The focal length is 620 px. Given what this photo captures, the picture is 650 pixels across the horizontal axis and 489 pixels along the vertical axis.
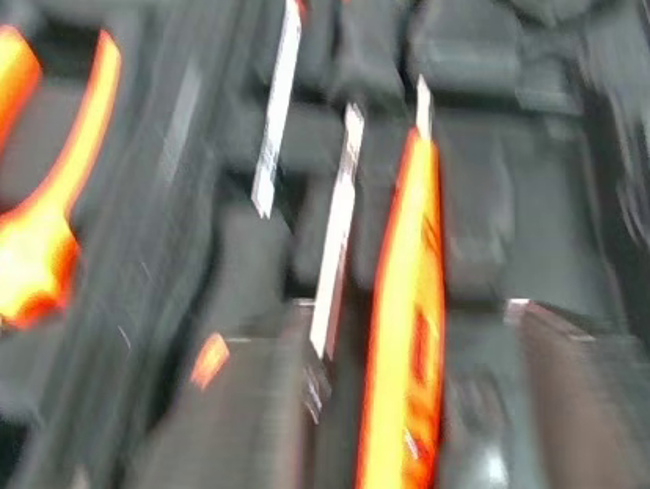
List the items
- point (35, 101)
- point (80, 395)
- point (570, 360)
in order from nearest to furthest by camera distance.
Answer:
point (570, 360) → point (80, 395) → point (35, 101)

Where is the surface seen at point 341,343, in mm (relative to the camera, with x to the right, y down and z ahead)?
(4, 25, 158)

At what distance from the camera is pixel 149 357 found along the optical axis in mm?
140

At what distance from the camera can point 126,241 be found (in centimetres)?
15.1

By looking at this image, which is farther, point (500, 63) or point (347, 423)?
point (500, 63)

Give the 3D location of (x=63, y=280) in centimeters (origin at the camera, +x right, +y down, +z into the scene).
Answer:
(-6.2, 0.9, 15.1)

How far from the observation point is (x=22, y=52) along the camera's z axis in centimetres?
19.1

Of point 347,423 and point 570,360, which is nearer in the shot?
point 570,360

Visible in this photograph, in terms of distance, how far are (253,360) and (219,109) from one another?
11.2 cm

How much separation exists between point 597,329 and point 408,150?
9.5 centimetres

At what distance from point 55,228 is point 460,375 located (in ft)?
0.346

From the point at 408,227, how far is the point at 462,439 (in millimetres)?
53

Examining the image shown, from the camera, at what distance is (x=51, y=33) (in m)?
0.205

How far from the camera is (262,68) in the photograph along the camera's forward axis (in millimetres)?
199

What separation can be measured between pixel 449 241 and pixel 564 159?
0.060m

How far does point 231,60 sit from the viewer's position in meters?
0.191

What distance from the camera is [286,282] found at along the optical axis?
161 mm

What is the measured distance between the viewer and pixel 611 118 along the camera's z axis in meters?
0.180

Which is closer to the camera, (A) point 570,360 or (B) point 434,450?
(A) point 570,360

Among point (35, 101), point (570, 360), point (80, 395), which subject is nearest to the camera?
point (570, 360)

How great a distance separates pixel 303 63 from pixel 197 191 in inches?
2.54

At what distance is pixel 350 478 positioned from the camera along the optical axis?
5.51 inches

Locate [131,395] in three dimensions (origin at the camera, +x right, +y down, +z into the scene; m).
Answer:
(-0.042, 0.033, 0.135)
